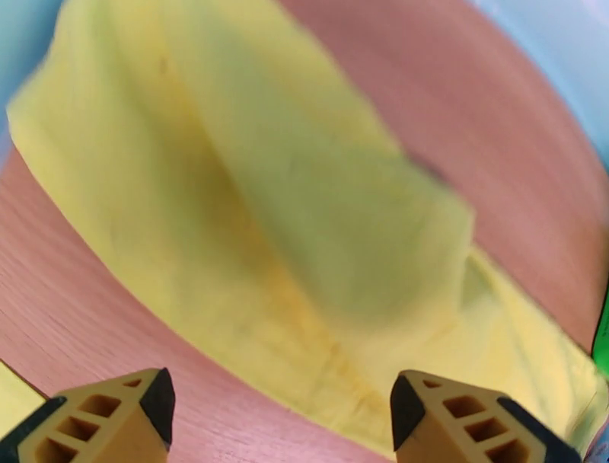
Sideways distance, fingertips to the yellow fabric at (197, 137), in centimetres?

5 centimetres left

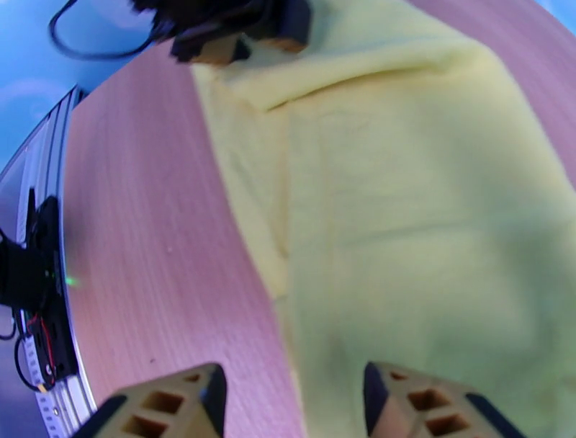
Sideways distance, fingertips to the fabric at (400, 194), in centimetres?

6 centimetres right

